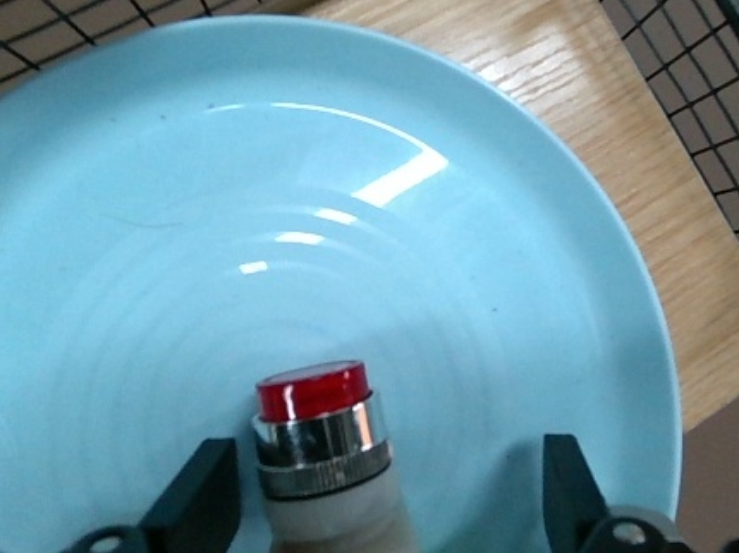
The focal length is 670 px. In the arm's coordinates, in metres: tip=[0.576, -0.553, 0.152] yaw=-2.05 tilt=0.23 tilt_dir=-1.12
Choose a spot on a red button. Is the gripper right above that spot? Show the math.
Red button: pixel (322, 471)
Where the gripper would land: (391, 463)
Offset right in the image: about -0.016 m
Offset up in the image: about 0.007 m
Image right, in the arm's axes = (cos(yaw), sin(yaw)) = (cos(-2.05), sin(-2.05)) = (-0.461, -0.887)
Image up, in the arm's axes = (-sin(yaw), cos(yaw)) = (0.887, -0.461)
Move = offset right * image right + offset up * image up = -0.016 * (-0.461, -0.887) + 0.007 * (0.887, -0.461) = (0.014, 0.011) m
Target = tip + move = (0.576, -0.553) + (0.014, 0.011) = (0.590, -0.542) m
Distance to move = sqrt(0.014^2 + 0.011^2) = 0.018 m
Lined up (within 0.02 m)? 0.018 < 0.02, so yes
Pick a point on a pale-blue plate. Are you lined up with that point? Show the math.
Pale-blue plate: pixel (222, 224)
Where the gripper would land: (391, 463)
Offset right in the image: about -0.038 m
Offset up in the image: about 0.059 m
Image right, in the arm's axes = (cos(yaw), sin(yaw)) = (cos(-2.05), sin(-2.05)) = (-0.461, -0.887)
Image up, in the arm's axes = (-sin(yaw), cos(yaw)) = (0.887, -0.461)
Move = offset right * image right + offset up * image up = -0.038 * (-0.461, -0.887) + 0.059 * (0.887, -0.461) = (0.070, 0.007) m
Target = tip + move = (0.576, -0.553) + (0.070, 0.007) = (0.646, -0.546) m
Distance to move = sqrt(0.070^2 + 0.007^2) = 0.070 m
Lined up (within 0.02 m)? 0.070 >= 0.02, so no
